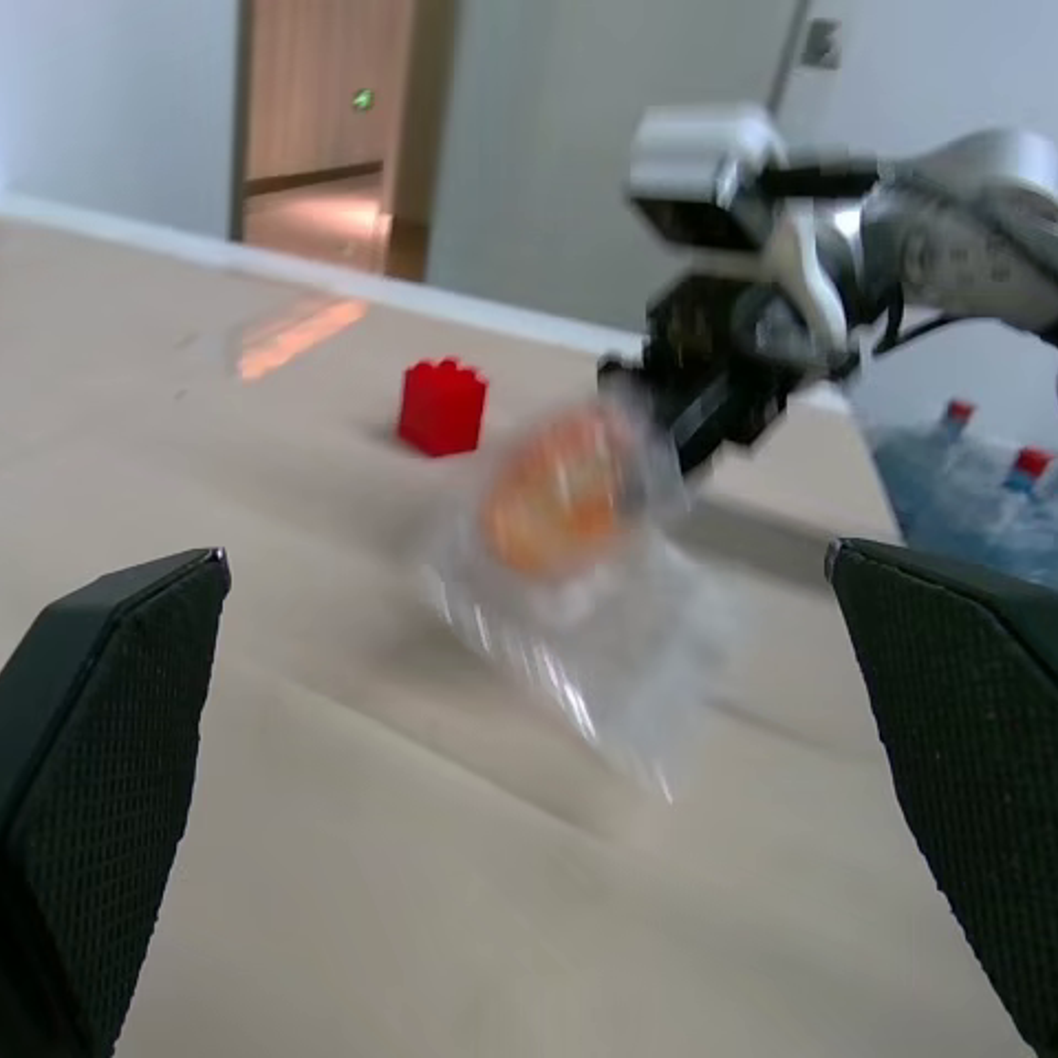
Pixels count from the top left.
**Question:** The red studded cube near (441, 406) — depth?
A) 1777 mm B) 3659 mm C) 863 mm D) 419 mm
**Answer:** D)

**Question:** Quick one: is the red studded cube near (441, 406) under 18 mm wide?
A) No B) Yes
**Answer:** A)

